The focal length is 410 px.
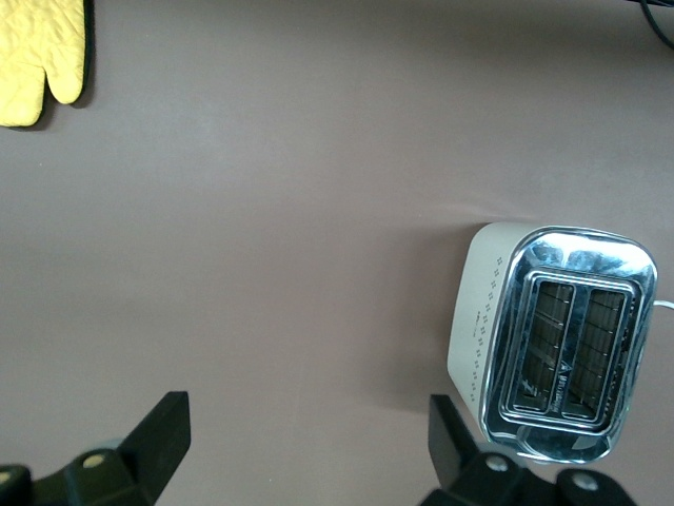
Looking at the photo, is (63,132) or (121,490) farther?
(63,132)

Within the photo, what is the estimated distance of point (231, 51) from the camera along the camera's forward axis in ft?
1.856

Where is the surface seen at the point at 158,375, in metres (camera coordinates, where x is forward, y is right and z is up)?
(0.617, -0.276, -0.185)

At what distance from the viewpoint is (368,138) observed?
57.1 centimetres

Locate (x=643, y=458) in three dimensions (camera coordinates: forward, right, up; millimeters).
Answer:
(604, 455, -304)

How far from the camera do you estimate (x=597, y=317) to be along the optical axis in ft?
1.450

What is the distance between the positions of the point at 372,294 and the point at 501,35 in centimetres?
39.9

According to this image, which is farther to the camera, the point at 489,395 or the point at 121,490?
the point at 489,395

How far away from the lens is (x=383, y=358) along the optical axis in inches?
23.72

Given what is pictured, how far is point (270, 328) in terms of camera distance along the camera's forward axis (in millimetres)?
604

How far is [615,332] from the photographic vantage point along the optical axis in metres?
0.418

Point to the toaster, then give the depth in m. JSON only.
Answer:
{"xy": [548, 342], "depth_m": 0.437}

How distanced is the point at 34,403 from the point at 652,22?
1.047 metres

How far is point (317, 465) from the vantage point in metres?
0.624

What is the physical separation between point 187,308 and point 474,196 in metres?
0.447

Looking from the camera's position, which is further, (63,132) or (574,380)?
(63,132)

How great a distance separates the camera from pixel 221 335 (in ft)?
1.994

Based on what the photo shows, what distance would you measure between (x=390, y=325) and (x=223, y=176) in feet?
1.058
